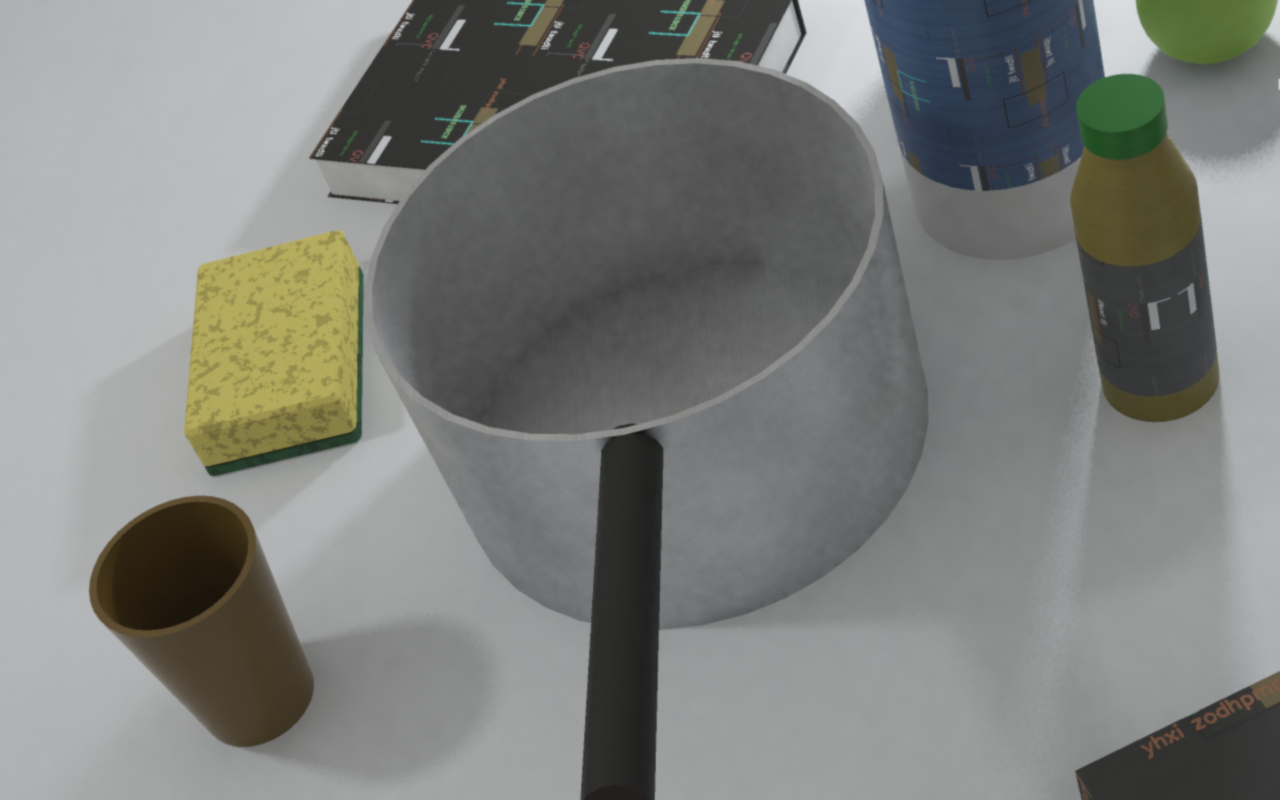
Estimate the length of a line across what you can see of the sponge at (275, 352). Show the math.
Real size ≈ 7.5 cm
Edges: (191, 351), (362, 354)
Size in pixels = √((362 - 191)² + (354 - 351)²) = 171 px
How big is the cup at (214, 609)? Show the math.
Real size ≈ 10.0 cm
Edges: (128, 522), (308, 705)
Size in pixels = √((308 - 128)² + (705 - 522)²) = 257 px
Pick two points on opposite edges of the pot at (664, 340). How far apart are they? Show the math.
Real size ≈ 22.7 cm
Edges: (549, 88), (783, 598)
Size in pixels = √((783 - 549)² + (598 - 88)²) = 561 px
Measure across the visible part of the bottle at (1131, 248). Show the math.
Real size ≈ 4.4 cm
Edges: (1079, 255), (1203, 239)
Size in pixels = √((1203 - 1079)² + (255 - 239)²) = 125 px
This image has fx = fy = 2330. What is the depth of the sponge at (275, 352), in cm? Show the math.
Depth = focal length × real size / size in pixels = 2330 × 7.5 / 171 = 102.2 cm
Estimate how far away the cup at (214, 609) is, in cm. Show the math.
Depth = focal length × real size / size in pixels = 2330 × 10.0 / 257 = 90.7 cm
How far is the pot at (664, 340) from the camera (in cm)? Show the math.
Depth = focal length × real size / size in pixels = 2330 × 22.7 / 561 = 94.3 cm
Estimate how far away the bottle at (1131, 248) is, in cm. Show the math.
Depth = focal length × real size / size in pixels = 2330 × 4.4 / 125 = 82.0 cm
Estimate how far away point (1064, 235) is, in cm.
96.4
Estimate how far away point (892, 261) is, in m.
0.86
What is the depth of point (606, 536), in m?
0.76
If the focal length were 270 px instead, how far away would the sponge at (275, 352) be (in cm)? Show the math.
Depth = focal length × real size / size in pixels = 270 × 7.5 / 171 = 11.8 cm
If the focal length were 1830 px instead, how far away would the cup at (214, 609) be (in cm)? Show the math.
Depth = focal length × real size / size in pixels = 1830 × 10.0 / 257 = 71.2 cm
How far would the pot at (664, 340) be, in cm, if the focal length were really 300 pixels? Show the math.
Depth = focal length × real size / size in pixels = 300 × 22.7 / 561 = 12.1 cm
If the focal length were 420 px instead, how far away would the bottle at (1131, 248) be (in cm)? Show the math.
Depth = focal length × real size / size in pixels = 420 × 4.4 / 125 = 14.8 cm
